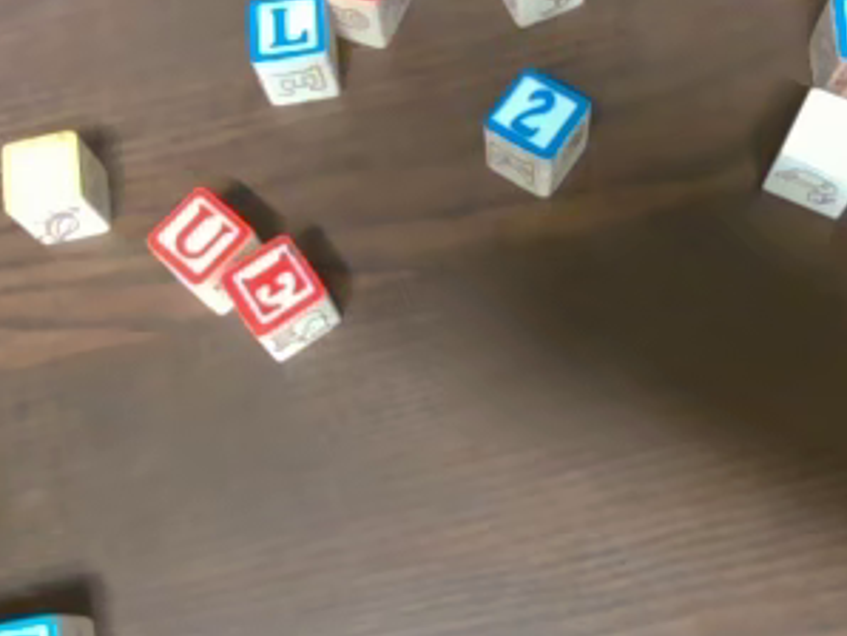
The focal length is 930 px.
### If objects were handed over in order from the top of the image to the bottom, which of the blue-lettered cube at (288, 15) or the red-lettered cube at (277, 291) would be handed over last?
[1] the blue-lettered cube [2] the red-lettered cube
[2]

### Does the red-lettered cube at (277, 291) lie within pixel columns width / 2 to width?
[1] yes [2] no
[2]

